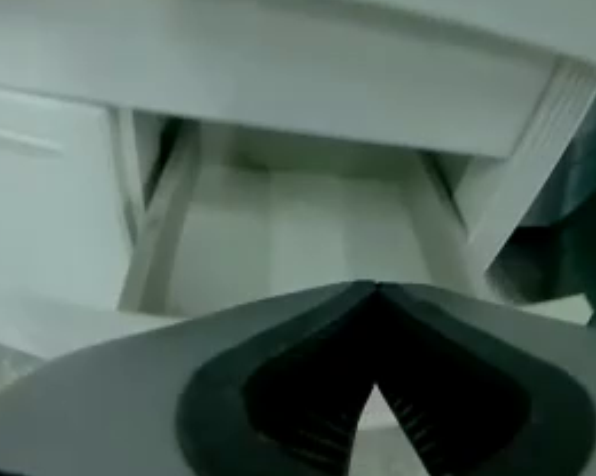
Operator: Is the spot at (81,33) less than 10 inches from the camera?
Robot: Yes.
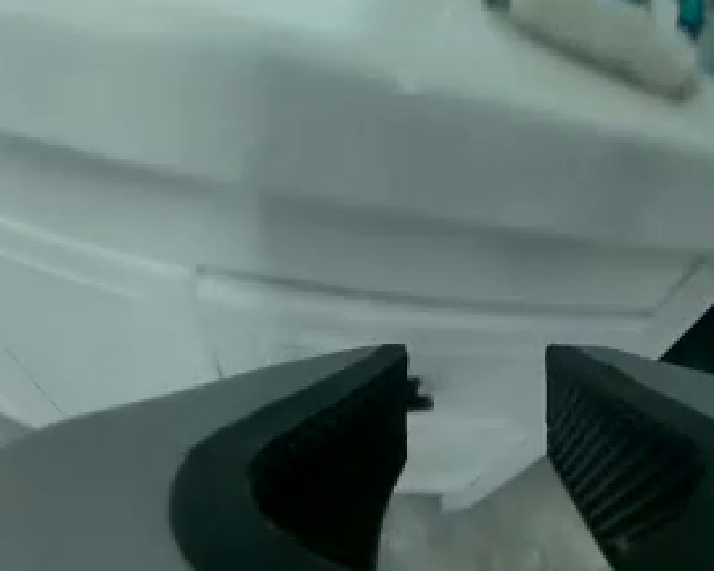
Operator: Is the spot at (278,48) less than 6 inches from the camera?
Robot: Yes.
